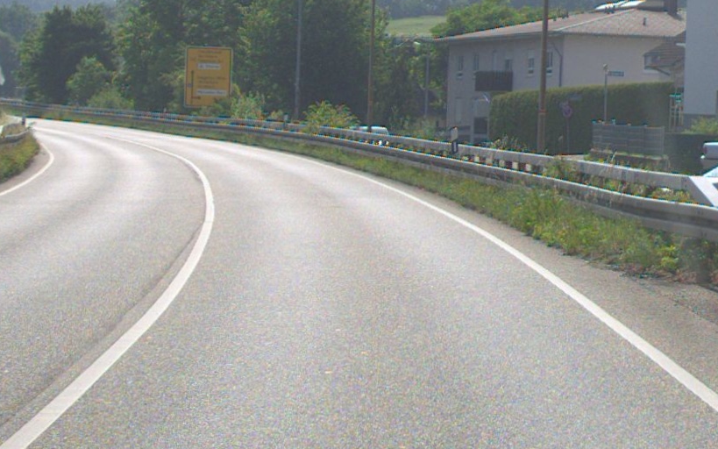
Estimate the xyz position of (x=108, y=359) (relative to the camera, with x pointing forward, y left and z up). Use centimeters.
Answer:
(1836, 152, -81)

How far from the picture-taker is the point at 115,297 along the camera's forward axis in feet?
79.5

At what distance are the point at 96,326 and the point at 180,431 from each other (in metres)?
6.60

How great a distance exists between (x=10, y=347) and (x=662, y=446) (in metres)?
6.44

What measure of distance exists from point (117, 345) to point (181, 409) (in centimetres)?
377

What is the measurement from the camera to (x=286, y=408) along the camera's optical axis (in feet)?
50.7

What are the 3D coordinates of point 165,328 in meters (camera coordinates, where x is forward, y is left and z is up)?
(20.86, 1.34, -0.71)

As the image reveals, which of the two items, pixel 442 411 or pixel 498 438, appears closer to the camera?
pixel 498 438

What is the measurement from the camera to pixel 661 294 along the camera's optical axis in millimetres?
25182

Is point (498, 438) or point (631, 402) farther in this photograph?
point (631, 402)

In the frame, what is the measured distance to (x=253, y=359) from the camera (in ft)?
60.8

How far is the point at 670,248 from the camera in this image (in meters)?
28.7

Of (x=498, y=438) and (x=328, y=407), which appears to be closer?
(x=498, y=438)

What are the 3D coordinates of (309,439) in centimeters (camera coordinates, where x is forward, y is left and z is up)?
(1397, 23, -99)

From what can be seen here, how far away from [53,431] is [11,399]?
5.15 ft

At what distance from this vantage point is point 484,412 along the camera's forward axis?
50.3 ft

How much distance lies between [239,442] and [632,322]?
832 centimetres

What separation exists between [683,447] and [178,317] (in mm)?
8537

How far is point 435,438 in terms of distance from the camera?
554 inches

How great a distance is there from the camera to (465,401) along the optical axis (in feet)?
52.4

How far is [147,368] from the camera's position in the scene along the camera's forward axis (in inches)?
702
